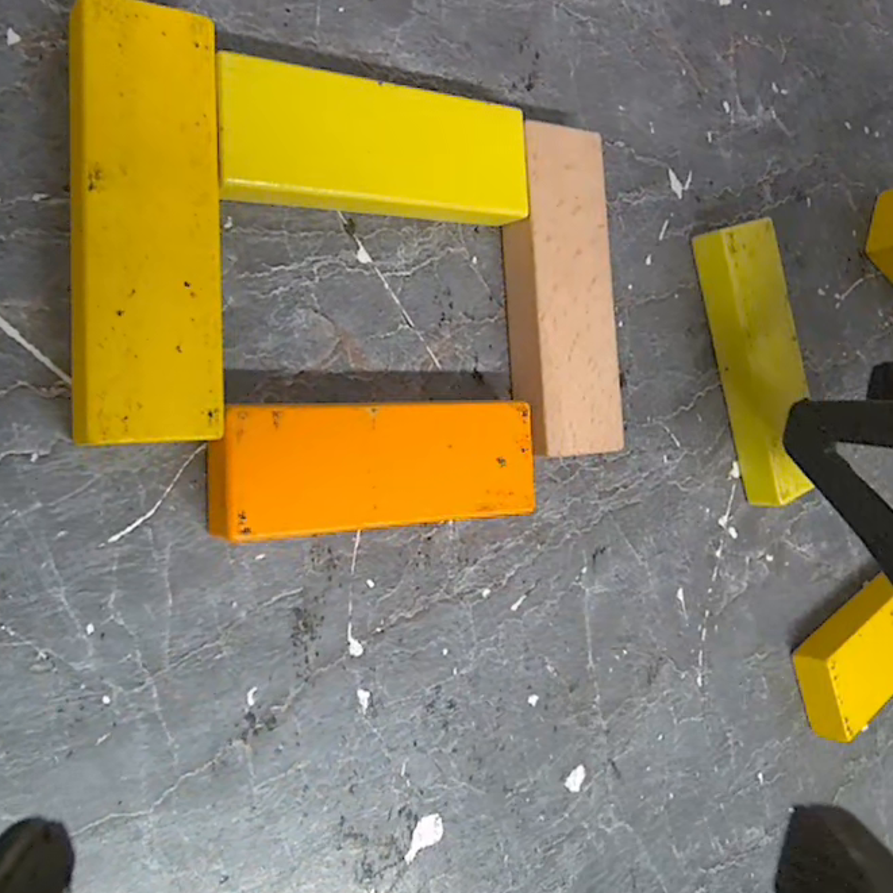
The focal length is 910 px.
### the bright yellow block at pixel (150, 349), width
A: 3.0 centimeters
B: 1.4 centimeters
A

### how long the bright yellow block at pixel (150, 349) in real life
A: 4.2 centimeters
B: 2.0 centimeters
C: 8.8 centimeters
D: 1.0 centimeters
C

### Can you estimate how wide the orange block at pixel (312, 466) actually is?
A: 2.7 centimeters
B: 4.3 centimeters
A

